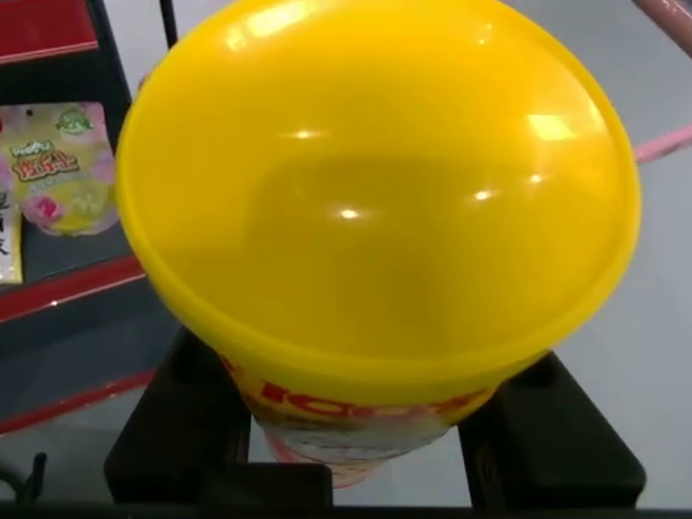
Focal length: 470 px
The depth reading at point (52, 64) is 666 mm.
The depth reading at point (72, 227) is 660 mm.
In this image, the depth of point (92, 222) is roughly 670 mm.
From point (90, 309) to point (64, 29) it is 796 mm.
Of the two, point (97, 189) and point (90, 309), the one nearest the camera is point (97, 189).
